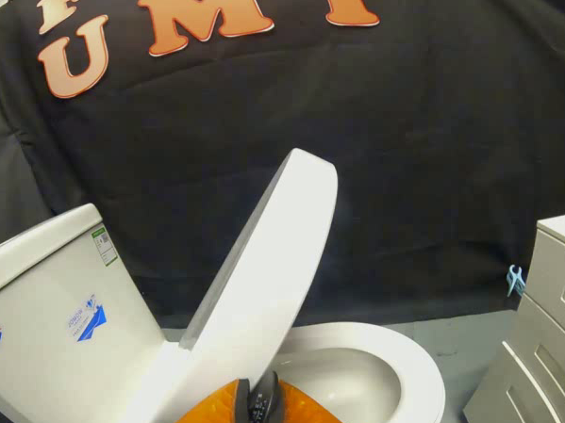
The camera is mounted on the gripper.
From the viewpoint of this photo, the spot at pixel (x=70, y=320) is 360 millimetres away.
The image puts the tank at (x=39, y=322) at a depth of 296 millimetres.
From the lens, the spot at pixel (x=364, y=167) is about 992 millimetres away.
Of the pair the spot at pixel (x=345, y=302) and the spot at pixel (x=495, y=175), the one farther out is the spot at pixel (x=345, y=302).
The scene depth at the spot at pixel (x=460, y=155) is 929 millimetres.
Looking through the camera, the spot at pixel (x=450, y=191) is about 982 millimetres away.
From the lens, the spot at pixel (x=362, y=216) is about 1058 millimetres away.
